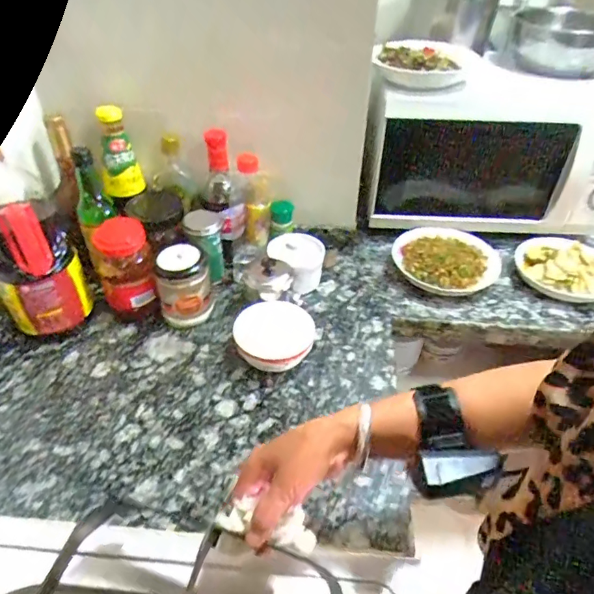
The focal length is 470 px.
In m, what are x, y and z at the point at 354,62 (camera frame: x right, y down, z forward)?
(0.090, -0.364, 0.736)

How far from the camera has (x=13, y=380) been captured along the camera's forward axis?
0.683m

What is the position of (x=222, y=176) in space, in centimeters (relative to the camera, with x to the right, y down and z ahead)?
(-12.7, -20.4, 80.2)

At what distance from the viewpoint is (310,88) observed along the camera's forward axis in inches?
34.80

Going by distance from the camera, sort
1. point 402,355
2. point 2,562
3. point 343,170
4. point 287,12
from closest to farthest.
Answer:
point 2,562 → point 287,12 → point 343,170 → point 402,355

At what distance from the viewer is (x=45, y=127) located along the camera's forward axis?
0.766 meters

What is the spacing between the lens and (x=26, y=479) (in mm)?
570

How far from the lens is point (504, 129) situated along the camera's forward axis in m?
0.821

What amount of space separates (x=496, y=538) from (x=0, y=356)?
0.710 metres

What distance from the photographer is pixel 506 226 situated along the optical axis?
0.953 m

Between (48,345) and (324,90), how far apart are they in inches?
25.00

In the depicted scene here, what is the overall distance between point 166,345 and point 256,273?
0.591 ft

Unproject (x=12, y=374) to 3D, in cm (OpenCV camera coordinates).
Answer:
(-41.7, 11.3, 69.1)

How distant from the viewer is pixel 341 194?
1.088 meters

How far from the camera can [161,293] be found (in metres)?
0.734

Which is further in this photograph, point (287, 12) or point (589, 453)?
point (287, 12)

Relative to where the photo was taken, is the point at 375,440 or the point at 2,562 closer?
the point at 375,440

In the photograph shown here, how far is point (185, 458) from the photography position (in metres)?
0.593

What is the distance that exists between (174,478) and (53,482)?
14.4 centimetres

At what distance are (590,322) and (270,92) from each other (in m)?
0.749

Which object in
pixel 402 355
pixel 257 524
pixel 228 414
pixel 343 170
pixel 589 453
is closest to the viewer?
pixel 589 453

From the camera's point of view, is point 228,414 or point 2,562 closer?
point 2,562
